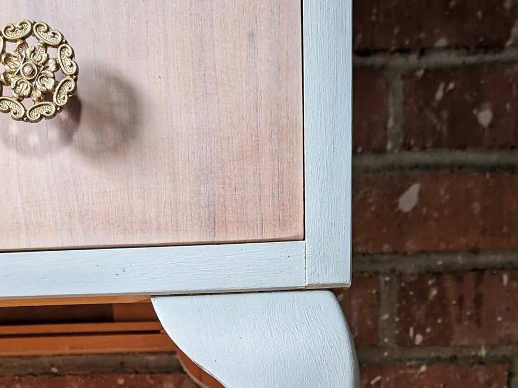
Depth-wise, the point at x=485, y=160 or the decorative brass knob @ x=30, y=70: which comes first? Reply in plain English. Between the point at x=485, y=160 and the decorative brass knob @ x=30, y=70, the one closer to the camera is the decorative brass knob @ x=30, y=70.
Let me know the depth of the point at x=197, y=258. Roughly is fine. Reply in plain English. The point at x=197, y=258 is at a depth of 481 mm.
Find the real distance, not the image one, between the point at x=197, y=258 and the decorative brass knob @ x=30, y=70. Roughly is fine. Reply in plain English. Between the point at x=197, y=258 and the decorative brass knob @ x=30, y=70, the distance is 117 mm.
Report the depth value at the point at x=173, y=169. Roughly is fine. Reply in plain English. The scene depth at the point at x=173, y=169 is 473 mm.
